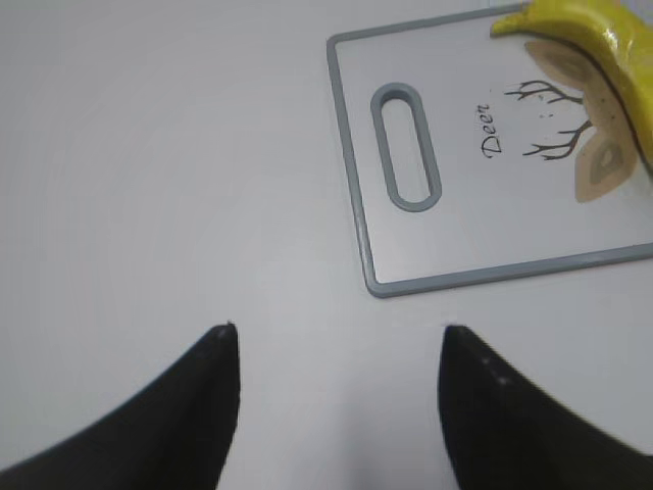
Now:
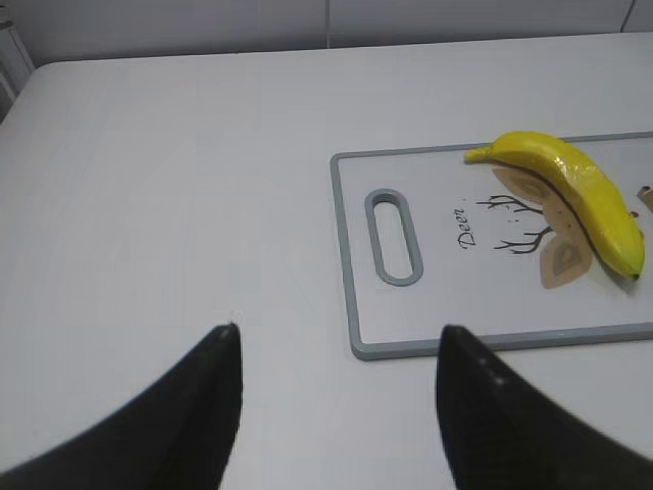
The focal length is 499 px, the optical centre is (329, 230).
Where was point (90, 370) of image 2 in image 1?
[97, 325]
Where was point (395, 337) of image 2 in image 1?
[412, 272]
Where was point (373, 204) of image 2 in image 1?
[381, 104]
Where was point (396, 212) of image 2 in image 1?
[408, 113]
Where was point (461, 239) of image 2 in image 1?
[485, 145]
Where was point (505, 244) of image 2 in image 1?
[536, 148]
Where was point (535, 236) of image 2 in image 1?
[571, 134]
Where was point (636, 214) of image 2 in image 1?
out of view
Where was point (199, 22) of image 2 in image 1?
out of view
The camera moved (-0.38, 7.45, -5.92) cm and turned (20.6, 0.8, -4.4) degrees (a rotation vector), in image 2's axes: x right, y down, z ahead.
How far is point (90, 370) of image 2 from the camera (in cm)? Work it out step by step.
Same point in image 1: (97, 325)
Lens distortion: small
With the camera's turn undone = (97, 325) rotated by (-20.6, -0.8, 4.4) degrees = (39, 513)
Parallax in y = 513 − 370 = 143 px
Pixels from centre = 513 − 230 = 283 px
Depth = (focal length × move down − pixels from centre × move ahead) ÷ parallax = (499 × 7.45 − 283 × (-5.92)) ÷ 143 = (3717.55 − (-1675.36)) ÷ 143 = 5392.91 ÷ 143 = 37.7 cm
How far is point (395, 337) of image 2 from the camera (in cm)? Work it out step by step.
Same point in image 1: (412, 272)
Lens distortion: small
With the camera's turn undone = (412, 272) rotated by (-20.6, -0.8, 4.4) degrees = (402, 474)
Parallax in y = 474 − 337 = 137 px
Pixels from centre = 474 − 230 = 244 px
Depth = (focal length × move down − pixels from centre × move ahead) ÷ parallax = (499 × 7.45 − 244 × (-5.92)) ÷ 137 = (3717.55 − (-1444.48)) ÷ 137 = 5162.03 ÷ 137 = 37.7 cm
